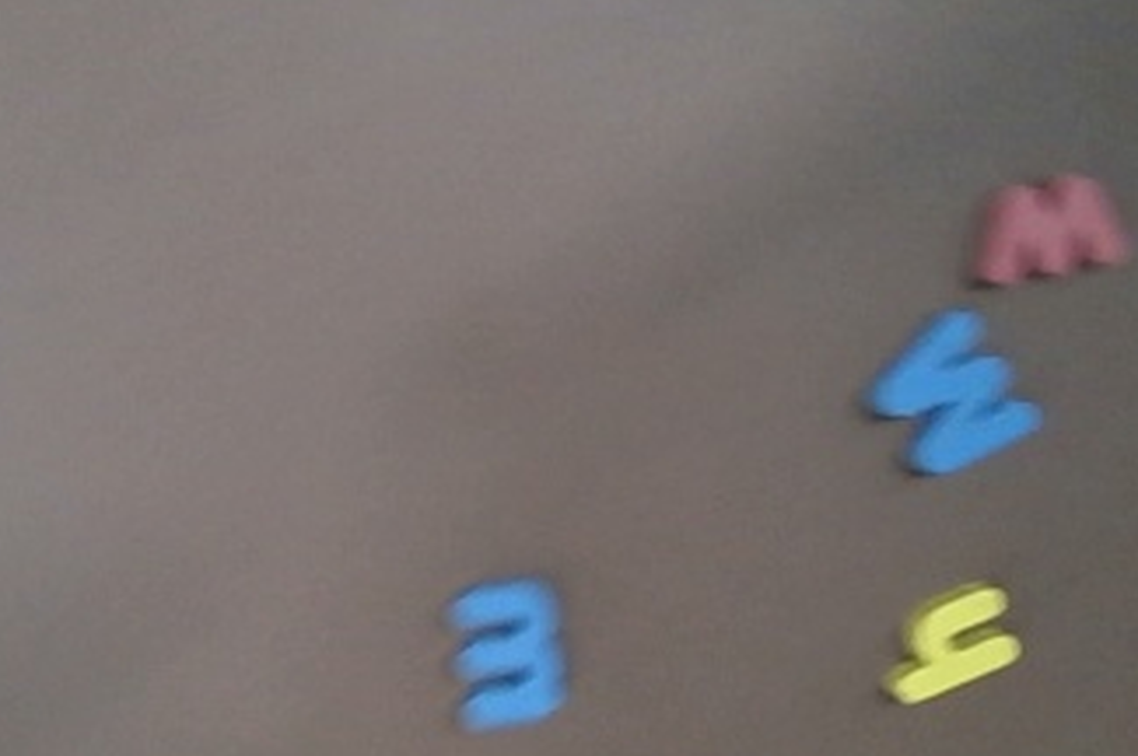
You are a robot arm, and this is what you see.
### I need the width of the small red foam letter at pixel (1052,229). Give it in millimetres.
Maybe 23 millimetres.

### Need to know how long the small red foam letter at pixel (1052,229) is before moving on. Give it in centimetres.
I'd put the small red foam letter at pixel (1052,229) at 3.6 centimetres.

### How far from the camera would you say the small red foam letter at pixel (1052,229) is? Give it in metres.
That's 0.346 metres.

